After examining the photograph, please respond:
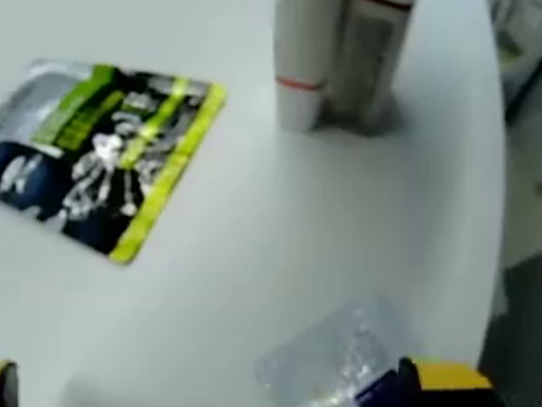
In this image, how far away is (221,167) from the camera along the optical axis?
18.2 cm

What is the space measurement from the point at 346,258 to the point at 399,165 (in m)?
0.064

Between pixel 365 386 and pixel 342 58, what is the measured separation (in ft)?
0.463

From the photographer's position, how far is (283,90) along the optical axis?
176 millimetres

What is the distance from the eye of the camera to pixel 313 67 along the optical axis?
16.0 cm

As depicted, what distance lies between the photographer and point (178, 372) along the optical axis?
0.128 m

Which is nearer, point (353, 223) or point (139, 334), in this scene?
point (139, 334)

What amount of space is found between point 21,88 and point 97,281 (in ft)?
0.546

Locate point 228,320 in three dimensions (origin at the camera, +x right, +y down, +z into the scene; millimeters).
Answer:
(-15, 46, 141)

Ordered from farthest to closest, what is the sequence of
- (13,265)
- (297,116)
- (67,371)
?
(297,116) > (13,265) > (67,371)

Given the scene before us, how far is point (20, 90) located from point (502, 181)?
0.320m

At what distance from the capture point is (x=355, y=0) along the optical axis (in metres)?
0.137

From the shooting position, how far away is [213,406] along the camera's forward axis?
12.2 cm

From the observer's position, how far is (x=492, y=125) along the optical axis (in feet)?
0.710

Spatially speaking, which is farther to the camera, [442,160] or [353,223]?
[442,160]

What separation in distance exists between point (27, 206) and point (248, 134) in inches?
4.83

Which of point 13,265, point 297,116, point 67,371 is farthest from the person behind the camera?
point 297,116

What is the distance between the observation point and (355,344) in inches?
5.47

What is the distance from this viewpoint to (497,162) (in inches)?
7.83

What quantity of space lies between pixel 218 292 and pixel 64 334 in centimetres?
6.8

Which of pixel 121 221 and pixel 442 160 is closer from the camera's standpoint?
pixel 121 221

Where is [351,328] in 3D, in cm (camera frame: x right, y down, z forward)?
(3.4, 5.0, 14.3)

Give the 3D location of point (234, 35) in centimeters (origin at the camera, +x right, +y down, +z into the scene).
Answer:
(-2.2, -12.0, 24.8)
